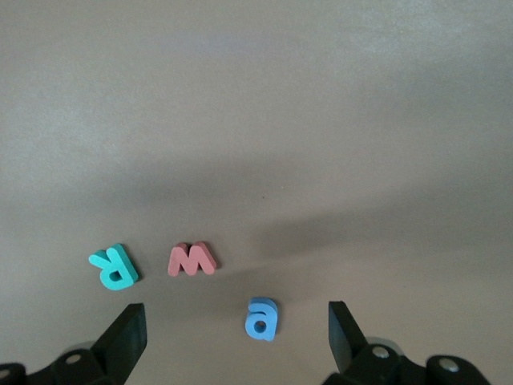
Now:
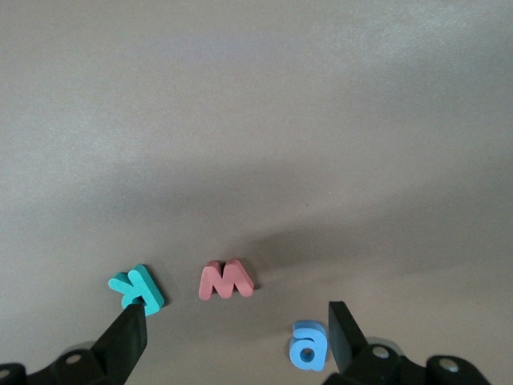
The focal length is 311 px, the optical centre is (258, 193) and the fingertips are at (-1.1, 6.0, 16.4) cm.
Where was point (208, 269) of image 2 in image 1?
[177, 249]
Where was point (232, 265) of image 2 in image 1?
[197, 247]
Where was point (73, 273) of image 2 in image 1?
[57, 249]
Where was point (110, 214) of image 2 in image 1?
[92, 198]
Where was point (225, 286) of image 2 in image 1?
[191, 264]
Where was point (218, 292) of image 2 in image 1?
[184, 269]
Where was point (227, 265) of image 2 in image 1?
[193, 247]
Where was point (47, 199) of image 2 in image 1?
[36, 182]
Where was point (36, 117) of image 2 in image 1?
[28, 110]
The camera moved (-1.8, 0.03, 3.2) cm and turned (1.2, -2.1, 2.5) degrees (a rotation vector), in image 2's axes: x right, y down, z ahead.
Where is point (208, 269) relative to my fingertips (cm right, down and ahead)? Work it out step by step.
Same point in image 1: (177, 249)
Lens distortion: small
Corrected for the turn = (177, 249) rotated by (-1.2, 2.1, -2.5) degrees = (191, 258)
Shift in x = 191 − 208 = -17 px
Pixels from centre = 191 − 258 = -67 px
Depth = (focal length × move right − pixels from centre × move ahead) ÷ shift = (311 × (-1.8) − (-67) × 3.2) ÷ (-17) = (-559.8 − (-214.4)) ÷ (-17) = -345.4 ÷ (-17) = 20.3 cm
Right of the camera = (x − centre x) × depth ÷ focal length = (208 − 258) × 20.3 ÷ 311 = -3.3 cm
Down from the camera = (y − centre y) × depth ÷ focal length = (269 − 193) × 20.3 ÷ 311 = 5.0 cm
From the fingertips = (right, down, depth) − fingertips = (-3.3, 5.0, 20.3) − (-1.1, 6.0, 16.4) = (-2.2, -1.0, 3.9) cm
Between the fingers? no
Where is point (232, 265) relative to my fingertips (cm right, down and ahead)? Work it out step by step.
Same point in image 1: (197, 247)
Lens distortion: small
Corrected for the turn = (197, 247) rotated by (-1.2, 2.1, -2.5) degrees = (211, 256)
Shift in x = 211 − 232 = -21 px
Pixels from centre = 211 − 258 = -47 px
Depth = (focal length × move right − pixels from centre × move ahead) ÷ shift = (311 × (-1.8) − (-47) × 3.2) ÷ (-21) = (-559.8 − (-150.4)) ÷ (-21) = -409.4 ÷ (-21) = 19.5 cm
Right of the camera = (x − centre x) × depth ÷ focal length = (232 − 258) × 19.5 ÷ 311 = -1.6 cm
Down from the camera = (y − centre y) × depth ÷ focal length = (265 − 193) × 19.5 ÷ 311 = 4.5 cm
From the fingertips = (right, down, depth) − fingertips = (-1.6, 4.5, 19.5) − (-1.1, 6.0, 16.4) = (-0.5, -1.5, 3.1) cm
Between the fingers? no
